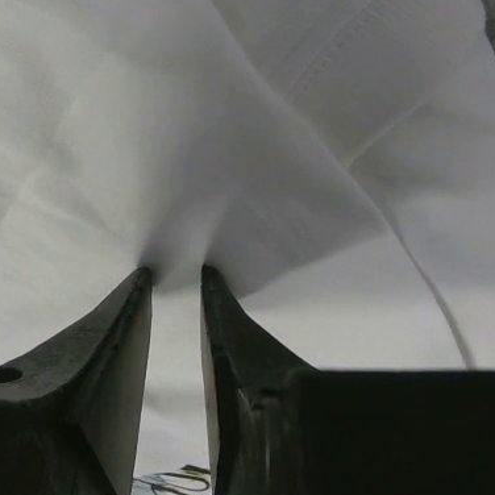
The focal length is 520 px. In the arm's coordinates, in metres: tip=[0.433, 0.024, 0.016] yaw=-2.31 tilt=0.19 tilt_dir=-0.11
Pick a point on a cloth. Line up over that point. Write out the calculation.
Cloth: at (26, 102)
Where the gripper would land: (175, 276)
Offset right in the picture ~ -0.033 m
Offset up in the picture ~ 0.055 m
Picture right, in the arm's axes = (cos(yaw), sin(yaw)) = (cos(-2.31), sin(-2.31)) = (-0.674, -0.739)
Picture up, in the arm's axes = (-sin(yaw), cos(yaw)) = (0.739, -0.674)
Move = offset right * picture right + offset up * picture up = -0.033 * (-0.674, -0.739) + 0.055 * (0.739, -0.674) = (0.063, -0.013) m
Target = tip + move = (0.433, 0.024) + (0.063, -0.013) = (0.496, 0.011) m
Distance to move = sqrt(0.063**2 + (-0.013)**2) = 0.064 m
Lined up before moving (within 0.02 m)? 0.064 >= 0.02, so no
